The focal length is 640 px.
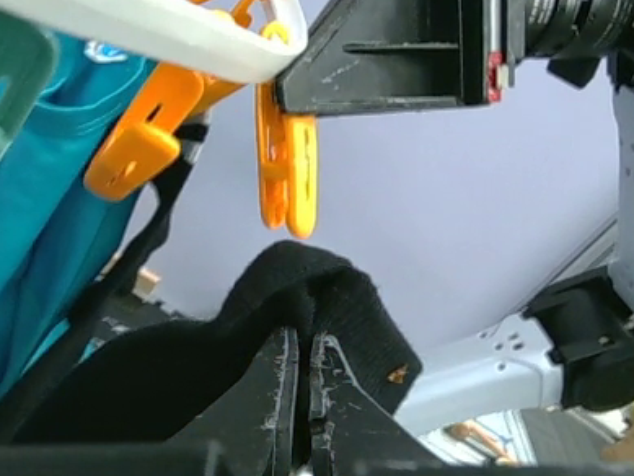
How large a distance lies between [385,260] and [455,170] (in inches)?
5.38

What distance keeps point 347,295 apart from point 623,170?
1.052ft

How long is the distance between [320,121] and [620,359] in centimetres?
39.8

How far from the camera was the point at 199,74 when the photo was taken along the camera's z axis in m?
0.191

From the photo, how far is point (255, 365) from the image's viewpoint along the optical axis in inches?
4.35

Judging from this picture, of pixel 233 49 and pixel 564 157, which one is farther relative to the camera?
pixel 564 157

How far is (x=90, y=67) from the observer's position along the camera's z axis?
0.289 meters

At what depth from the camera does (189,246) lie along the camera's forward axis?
772mm

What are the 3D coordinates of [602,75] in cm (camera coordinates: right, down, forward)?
(29.9, -17.0, 67.2)

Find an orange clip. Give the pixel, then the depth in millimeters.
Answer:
(284, 176), 240 millimeters

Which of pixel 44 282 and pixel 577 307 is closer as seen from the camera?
pixel 44 282

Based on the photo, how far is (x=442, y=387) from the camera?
457 millimetres

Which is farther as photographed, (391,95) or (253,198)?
(253,198)

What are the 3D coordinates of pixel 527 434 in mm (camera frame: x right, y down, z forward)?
(367, 343, 1091)

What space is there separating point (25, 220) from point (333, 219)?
1.586 ft

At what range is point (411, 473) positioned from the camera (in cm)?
3.4

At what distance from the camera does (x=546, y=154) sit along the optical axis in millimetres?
714

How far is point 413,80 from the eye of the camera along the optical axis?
10.19 inches

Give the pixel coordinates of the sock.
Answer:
[281,307]
